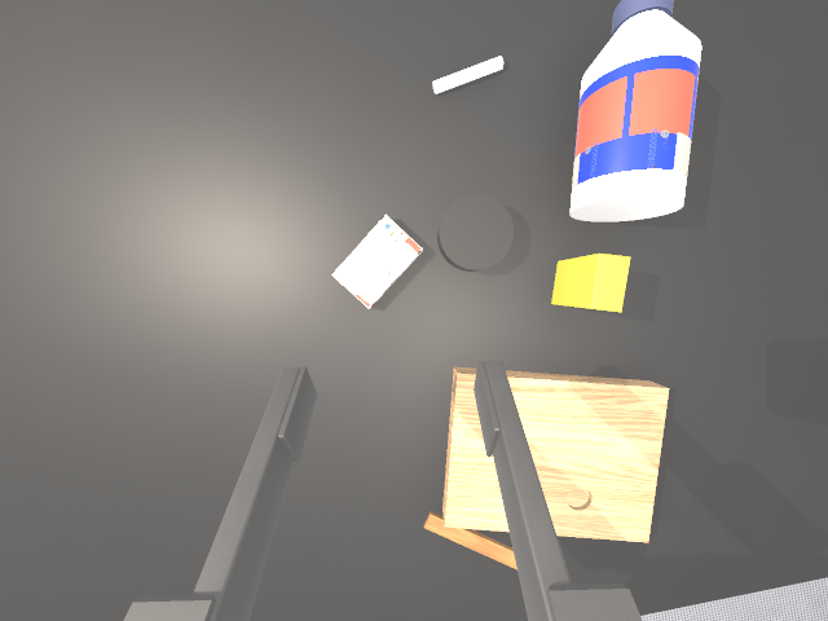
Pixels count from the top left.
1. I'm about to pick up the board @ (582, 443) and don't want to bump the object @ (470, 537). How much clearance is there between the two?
around 0.5 cm
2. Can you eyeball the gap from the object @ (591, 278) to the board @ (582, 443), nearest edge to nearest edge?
around 5.2 cm
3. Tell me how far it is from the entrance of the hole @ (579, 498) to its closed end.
around 0.4 cm
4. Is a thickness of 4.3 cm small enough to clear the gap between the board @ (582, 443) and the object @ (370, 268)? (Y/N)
Y
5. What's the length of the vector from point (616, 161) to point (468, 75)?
around 11.6 cm
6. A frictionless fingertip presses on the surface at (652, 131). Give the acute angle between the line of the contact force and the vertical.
around 12 deg
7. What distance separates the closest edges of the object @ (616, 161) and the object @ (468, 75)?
around 5.3 cm
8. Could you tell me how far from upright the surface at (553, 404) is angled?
around 90 deg
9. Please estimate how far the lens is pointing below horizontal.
around 86 deg
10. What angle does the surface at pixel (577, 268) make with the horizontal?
around 90 deg
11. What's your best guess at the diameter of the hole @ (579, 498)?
around 1.8 cm
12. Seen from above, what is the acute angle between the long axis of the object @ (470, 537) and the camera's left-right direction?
around 25 deg
